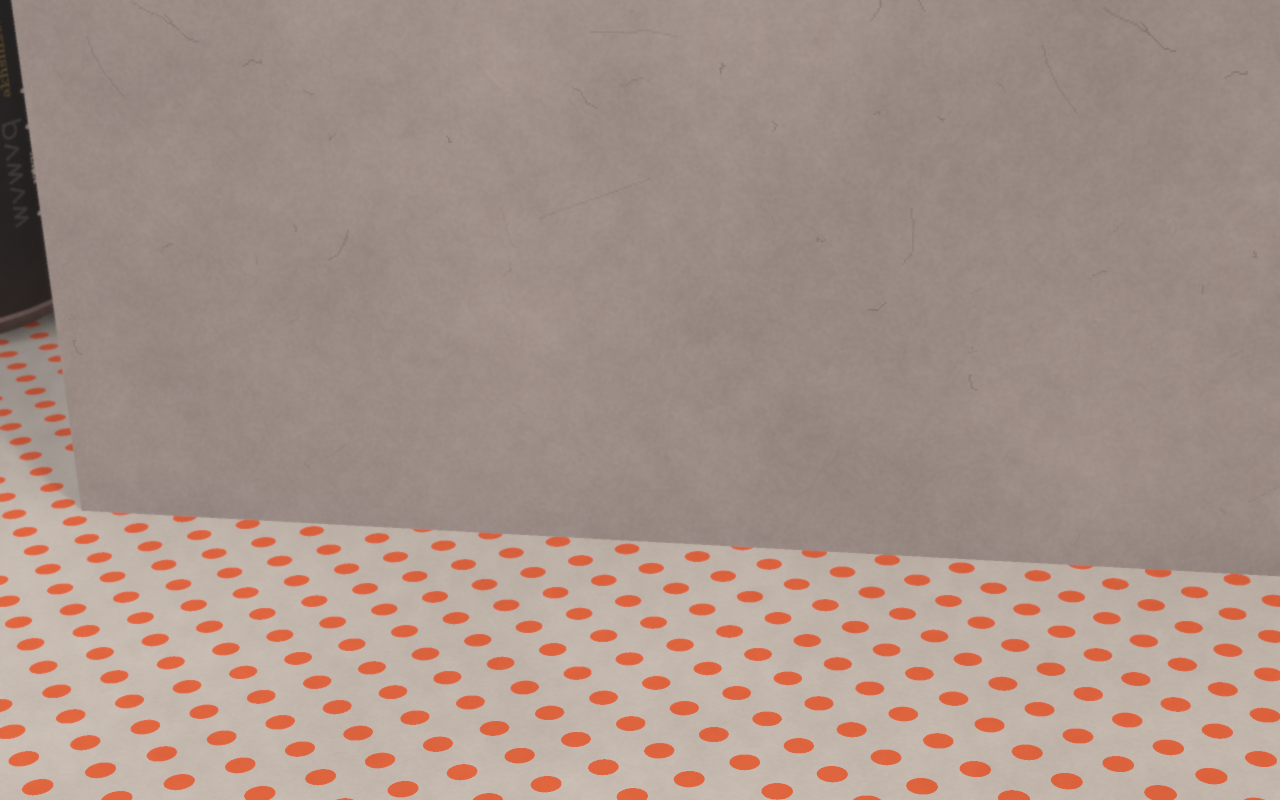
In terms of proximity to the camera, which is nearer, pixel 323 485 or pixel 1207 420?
pixel 1207 420

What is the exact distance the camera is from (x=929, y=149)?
0.319 metres

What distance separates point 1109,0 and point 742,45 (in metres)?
0.053

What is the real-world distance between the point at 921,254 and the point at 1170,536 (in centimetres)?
5.9

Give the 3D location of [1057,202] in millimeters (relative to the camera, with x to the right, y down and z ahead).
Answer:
(62, -29, 318)

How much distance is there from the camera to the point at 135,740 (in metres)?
0.297

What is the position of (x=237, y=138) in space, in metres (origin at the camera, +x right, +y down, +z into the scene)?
(-0.064, -0.041, 0.340)

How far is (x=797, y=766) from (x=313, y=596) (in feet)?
0.297

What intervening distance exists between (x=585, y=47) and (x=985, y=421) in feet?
0.276

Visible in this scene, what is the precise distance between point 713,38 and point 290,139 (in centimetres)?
7.0

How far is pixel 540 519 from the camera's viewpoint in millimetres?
354

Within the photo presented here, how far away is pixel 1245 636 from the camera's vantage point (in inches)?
12.39

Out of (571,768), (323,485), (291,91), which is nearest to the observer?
(571,768)

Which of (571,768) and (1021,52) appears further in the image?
(1021,52)

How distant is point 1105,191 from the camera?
316 millimetres

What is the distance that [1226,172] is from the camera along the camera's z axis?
1.022ft

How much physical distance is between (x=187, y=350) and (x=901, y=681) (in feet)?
0.433

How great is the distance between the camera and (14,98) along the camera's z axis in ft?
1.464

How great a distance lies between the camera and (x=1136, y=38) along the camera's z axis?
0.307 metres

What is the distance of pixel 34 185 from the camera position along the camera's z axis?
1.492 feet

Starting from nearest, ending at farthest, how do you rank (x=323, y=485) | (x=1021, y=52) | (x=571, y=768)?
(x=571, y=768)
(x=1021, y=52)
(x=323, y=485)

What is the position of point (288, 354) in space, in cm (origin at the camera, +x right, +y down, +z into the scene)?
(-5.8, -0.7, 35.2)
